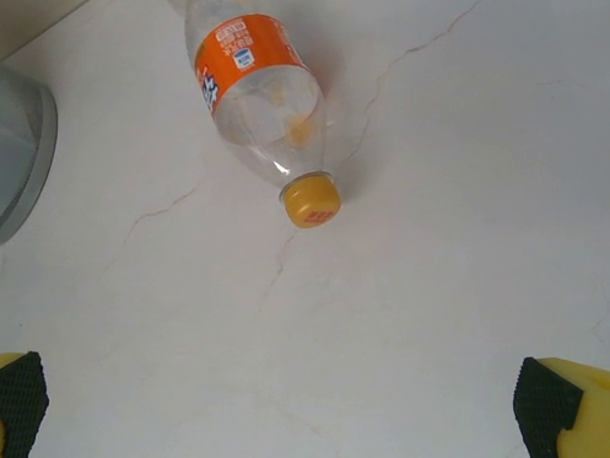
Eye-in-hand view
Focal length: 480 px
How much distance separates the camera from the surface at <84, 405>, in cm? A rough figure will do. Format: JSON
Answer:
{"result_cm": 39}
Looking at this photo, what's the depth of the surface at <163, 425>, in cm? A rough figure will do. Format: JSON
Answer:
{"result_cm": 34}
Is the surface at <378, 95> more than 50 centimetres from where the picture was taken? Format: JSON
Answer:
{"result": false}
